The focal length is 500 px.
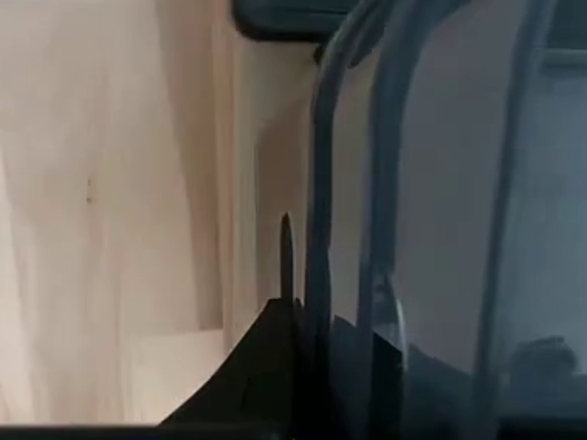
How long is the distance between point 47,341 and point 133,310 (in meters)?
0.04

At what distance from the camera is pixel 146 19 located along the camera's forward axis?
22.6 centimetres

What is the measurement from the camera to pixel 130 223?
243 mm

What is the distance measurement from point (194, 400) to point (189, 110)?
0.648ft

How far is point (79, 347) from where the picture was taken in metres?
0.24

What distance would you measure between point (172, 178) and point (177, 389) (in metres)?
0.11

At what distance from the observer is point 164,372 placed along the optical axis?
0.26 meters

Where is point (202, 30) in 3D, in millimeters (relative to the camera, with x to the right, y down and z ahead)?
(-43, -89, 235)

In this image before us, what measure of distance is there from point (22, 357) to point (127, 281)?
6.3 cm

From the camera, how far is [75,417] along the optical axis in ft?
0.82

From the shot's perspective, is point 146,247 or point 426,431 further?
point 146,247

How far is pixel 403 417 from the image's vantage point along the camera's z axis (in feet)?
0.20

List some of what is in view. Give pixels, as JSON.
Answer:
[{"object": "grey basket", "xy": [570, 183]}]

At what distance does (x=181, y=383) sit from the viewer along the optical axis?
0.878 feet

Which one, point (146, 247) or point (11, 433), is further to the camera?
point (146, 247)

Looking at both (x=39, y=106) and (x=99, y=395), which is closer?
(x=39, y=106)

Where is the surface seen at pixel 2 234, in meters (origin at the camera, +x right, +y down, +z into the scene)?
(-0.135, 0.007, 0.223)

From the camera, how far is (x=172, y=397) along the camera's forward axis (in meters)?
0.27
